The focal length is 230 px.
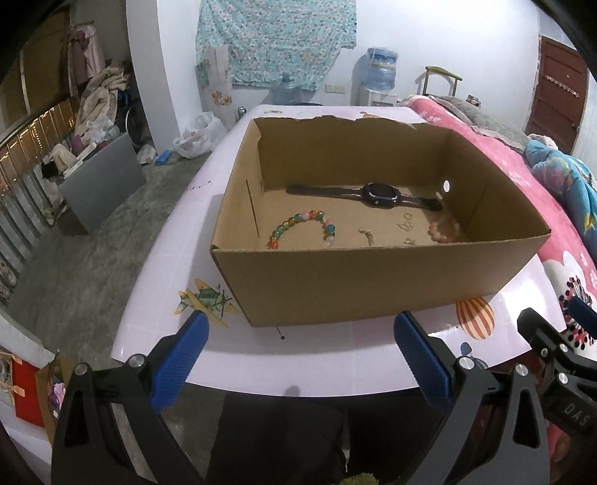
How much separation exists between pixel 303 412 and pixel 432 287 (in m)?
0.154

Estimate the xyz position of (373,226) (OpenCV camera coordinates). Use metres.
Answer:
(0.094, -0.033, 0.279)

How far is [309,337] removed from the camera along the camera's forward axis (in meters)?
0.195

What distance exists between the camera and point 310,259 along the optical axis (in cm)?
12.5

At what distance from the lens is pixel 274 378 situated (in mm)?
172

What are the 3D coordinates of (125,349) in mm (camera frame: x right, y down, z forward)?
(-187, 105, 180)

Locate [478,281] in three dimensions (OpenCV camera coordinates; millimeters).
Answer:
(172, 28, 170)

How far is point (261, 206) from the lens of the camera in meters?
0.299

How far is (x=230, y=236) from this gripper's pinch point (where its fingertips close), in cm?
6.9

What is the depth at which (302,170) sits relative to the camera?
0.317 metres

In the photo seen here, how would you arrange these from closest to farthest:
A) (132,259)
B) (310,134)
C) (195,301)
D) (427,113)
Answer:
1. (195,301)
2. (310,134)
3. (427,113)
4. (132,259)

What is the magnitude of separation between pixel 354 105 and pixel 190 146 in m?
1.424

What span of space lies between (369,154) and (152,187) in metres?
1.419

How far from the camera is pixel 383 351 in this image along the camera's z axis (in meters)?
0.183

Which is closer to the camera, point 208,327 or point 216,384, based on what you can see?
point 208,327

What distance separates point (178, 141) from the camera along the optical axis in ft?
4.455

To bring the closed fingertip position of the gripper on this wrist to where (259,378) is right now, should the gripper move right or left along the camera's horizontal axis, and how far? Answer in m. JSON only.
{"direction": "left", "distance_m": 0.033}

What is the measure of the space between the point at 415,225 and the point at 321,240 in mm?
134

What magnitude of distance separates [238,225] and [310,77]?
6.415ft

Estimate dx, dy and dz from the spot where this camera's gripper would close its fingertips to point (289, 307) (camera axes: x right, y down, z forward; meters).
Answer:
(-0.007, 0.007, 0.039)

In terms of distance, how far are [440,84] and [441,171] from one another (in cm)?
203.3

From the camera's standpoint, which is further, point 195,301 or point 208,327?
point 195,301

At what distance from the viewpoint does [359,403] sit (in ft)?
0.562

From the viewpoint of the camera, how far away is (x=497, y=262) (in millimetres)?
145

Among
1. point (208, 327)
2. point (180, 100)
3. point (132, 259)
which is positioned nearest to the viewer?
point (208, 327)

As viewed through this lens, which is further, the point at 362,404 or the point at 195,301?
the point at 195,301

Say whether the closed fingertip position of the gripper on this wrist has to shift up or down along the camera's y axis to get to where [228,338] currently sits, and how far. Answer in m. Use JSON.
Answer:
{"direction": "down", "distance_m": 0.045}
